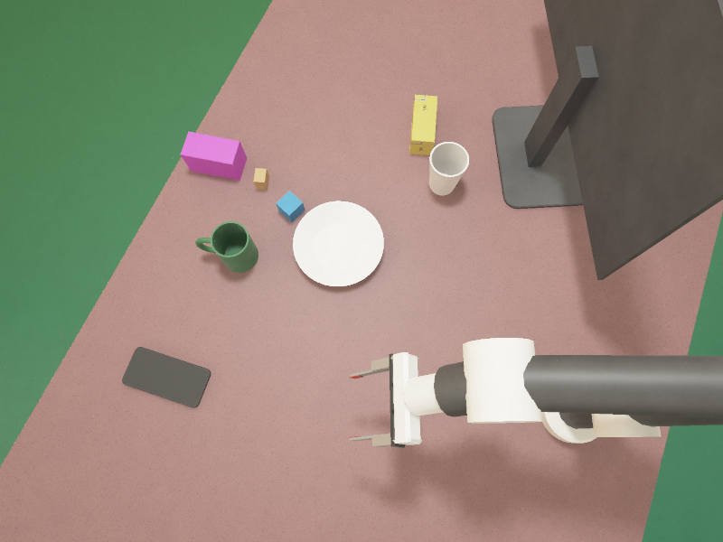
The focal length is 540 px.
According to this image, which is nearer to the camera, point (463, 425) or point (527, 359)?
point (527, 359)

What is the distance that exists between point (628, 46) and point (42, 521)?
3.678ft

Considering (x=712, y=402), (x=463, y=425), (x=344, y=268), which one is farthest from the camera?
(x=344, y=268)

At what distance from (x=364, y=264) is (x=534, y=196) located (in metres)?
0.35

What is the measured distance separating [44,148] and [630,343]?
81.86 inches

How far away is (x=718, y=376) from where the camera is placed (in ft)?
1.69

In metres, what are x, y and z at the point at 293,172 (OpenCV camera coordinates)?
(-0.133, -0.193, 1.052)

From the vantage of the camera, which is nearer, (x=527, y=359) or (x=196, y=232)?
(x=527, y=359)

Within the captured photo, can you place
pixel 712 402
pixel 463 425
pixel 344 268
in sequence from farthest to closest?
pixel 344 268 > pixel 463 425 > pixel 712 402

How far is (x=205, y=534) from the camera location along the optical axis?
862mm

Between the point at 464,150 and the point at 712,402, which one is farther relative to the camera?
the point at 464,150

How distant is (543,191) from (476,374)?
56.3 cm

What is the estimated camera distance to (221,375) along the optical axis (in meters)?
0.94

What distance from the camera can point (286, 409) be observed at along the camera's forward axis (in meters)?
0.92

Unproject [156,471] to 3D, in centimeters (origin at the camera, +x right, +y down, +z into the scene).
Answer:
(-33.9, 33.3, 89.0)

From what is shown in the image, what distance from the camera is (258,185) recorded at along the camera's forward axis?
1024 mm

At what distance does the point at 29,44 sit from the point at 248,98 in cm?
164.3

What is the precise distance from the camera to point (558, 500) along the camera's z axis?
87.2cm

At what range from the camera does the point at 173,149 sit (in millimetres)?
2029

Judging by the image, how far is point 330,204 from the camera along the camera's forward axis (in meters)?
1.01

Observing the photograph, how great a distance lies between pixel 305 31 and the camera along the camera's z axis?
3.778 ft

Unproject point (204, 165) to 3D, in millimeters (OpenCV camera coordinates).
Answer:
(-296, -199, 1016)

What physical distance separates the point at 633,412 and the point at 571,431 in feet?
1.15
